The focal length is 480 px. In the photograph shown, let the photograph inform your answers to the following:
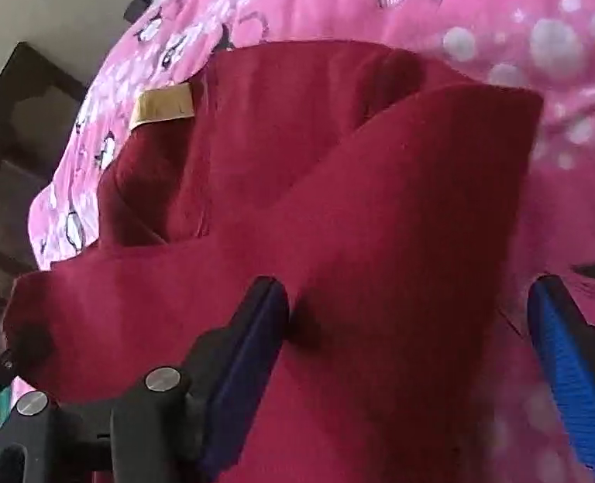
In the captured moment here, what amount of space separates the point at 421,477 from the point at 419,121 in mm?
95

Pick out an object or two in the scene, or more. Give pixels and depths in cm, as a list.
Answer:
- red cloth (330, 262): 12.9 cm

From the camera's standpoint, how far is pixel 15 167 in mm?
2254

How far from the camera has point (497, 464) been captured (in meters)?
0.128

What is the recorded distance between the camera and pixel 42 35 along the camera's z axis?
1.570 meters

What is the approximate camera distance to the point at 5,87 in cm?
158.1

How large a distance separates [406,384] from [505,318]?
0.045m

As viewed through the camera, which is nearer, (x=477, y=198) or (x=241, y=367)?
(x=241, y=367)

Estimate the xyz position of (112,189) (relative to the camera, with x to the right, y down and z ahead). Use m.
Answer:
(-0.116, -0.028, 0.280)

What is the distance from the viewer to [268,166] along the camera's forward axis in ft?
0.628

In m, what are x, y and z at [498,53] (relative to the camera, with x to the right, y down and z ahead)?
(0.071, -0.067, 0.150)

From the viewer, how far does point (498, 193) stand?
121 mm

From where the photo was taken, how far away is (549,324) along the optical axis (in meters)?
0.093

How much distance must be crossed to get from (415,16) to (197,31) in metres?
0.198

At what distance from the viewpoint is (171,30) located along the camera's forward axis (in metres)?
0.398

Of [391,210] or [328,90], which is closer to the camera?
[391,210]

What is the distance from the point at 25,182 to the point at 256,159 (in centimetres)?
257.5

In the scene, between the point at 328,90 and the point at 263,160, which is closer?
the point at 328,90
